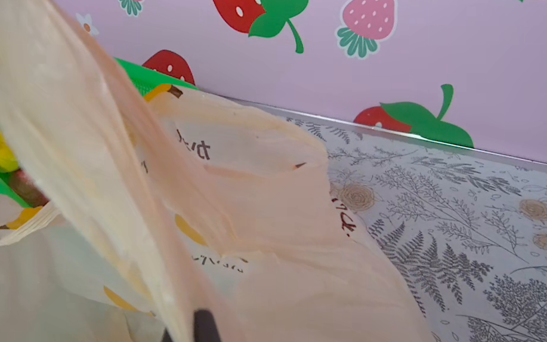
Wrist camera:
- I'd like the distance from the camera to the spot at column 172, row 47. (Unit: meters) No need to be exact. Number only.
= 0.70
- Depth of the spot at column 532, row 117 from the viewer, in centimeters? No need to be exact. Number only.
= 54
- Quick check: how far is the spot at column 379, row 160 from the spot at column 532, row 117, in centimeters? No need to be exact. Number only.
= 17
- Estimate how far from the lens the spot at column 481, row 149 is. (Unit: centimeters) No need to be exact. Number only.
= 59
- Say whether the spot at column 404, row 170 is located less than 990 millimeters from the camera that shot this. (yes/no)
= Yes
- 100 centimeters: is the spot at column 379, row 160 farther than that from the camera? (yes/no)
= No
